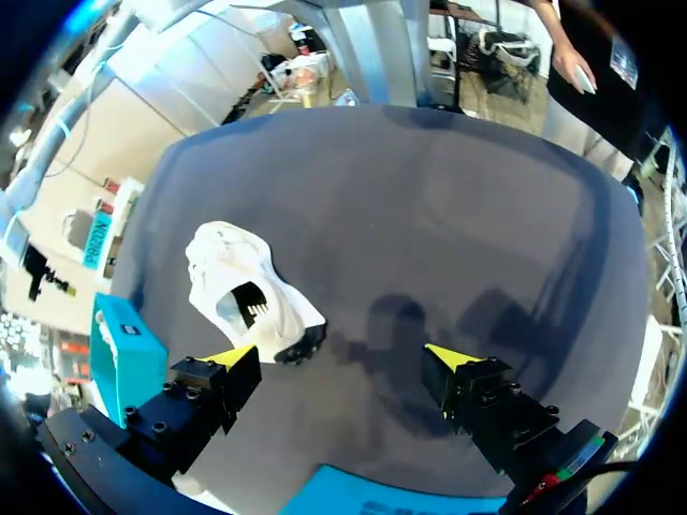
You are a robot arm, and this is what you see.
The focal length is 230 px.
Question: How far back is point column 317, row 120 relative to the shoe near column 248, row 295, as seen by the camera?
A: 3.2 inches
B: 4.8 inches
Answer: B

Question: Tell me the distance from the viewpoint to point column 158, row 274.
A: 4.2 inches
B: 18.0 inches
C: 8.6 inches
Answer: B

Question: Compute the depth of point column 199, row 193 in camera coordinates.
A: 29.8 inches
B: 18.8 inches
Answer: B

Question: Report the depth value at point column 181, row 291.
A: 4.0 inches
B: 15.9 inches
C: 8.0 inches
Answer: B

Question: Tell me: point column 167, row 366 or point column 194, row 266, which is nearer the camera?
A: point column 194, row 266
B: point column 167, row 366
Answer: A

Question: Is the camera more than 7 inches away from point column 437, row 129?
A: Yes
B: No
Answer: A

